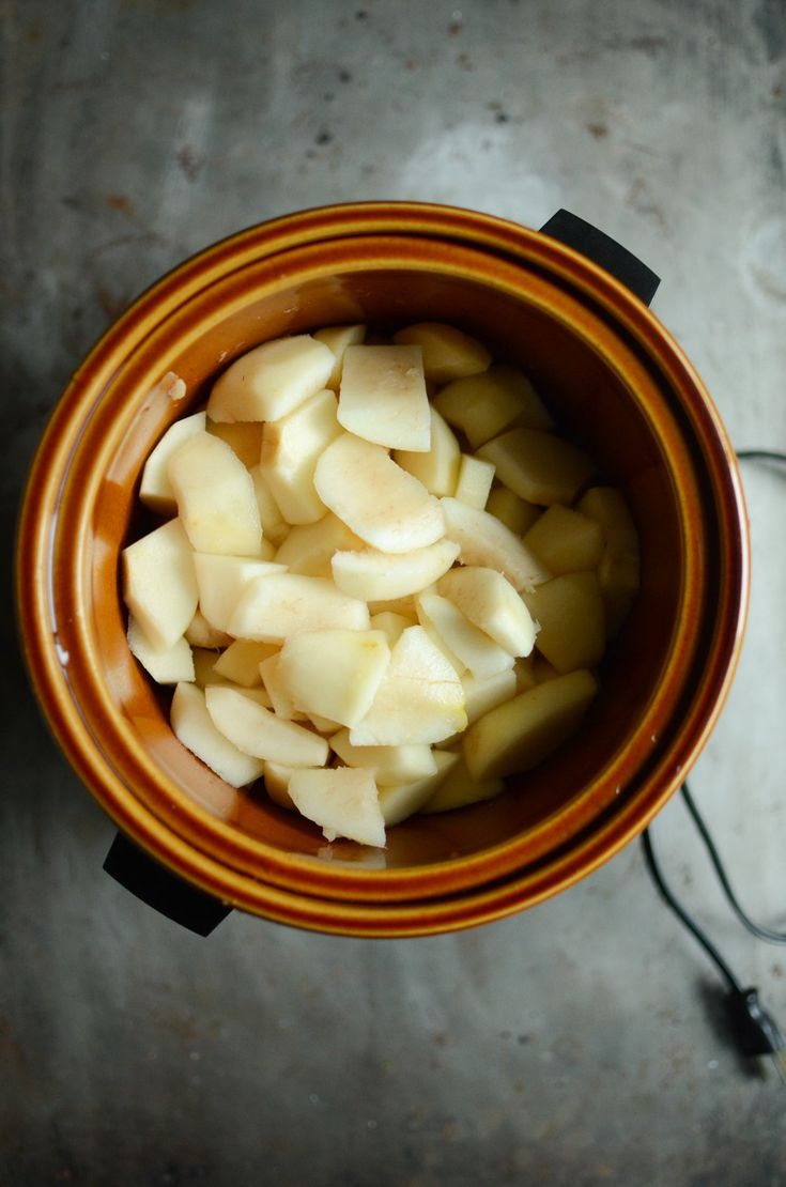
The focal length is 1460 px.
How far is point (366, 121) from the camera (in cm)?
69.9
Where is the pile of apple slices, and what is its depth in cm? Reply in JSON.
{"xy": [375, 575], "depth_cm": 55.8}
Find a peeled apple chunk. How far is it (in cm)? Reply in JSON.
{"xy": [293, 607], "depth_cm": 56.1}
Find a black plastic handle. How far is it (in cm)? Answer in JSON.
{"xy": [163, 888], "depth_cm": 55.1}
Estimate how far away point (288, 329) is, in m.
0.59
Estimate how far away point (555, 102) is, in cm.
70.6
